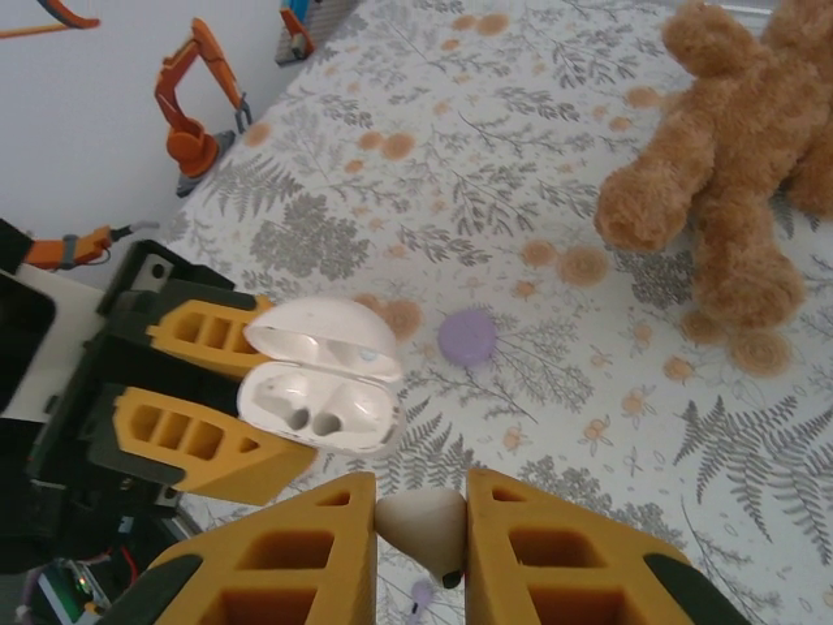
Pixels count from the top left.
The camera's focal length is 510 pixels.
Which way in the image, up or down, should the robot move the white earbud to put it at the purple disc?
Up.
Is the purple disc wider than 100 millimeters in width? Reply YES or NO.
NO.
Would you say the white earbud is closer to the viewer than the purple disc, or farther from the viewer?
Closer.
